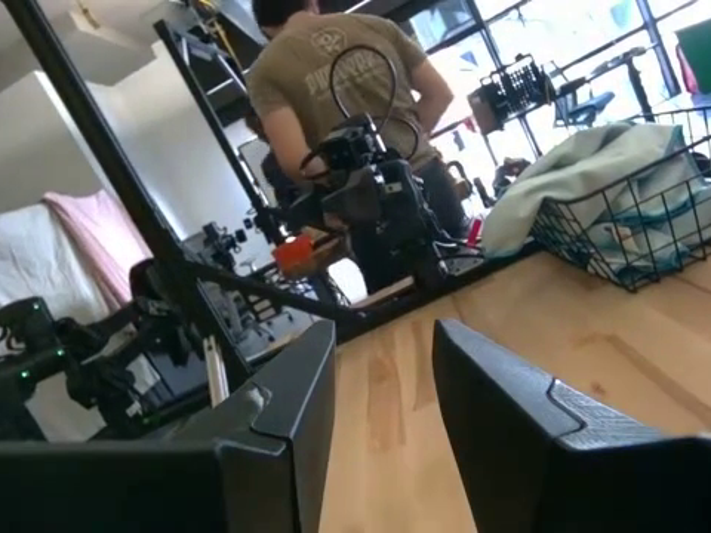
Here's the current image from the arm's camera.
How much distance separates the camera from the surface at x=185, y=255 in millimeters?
I'd say 774 millimetres.
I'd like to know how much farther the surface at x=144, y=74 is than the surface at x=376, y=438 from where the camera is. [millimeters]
I'd say 3417 millimetres.
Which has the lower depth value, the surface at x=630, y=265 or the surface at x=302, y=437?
It looks like the surface at x=302, y=437 is nearer.
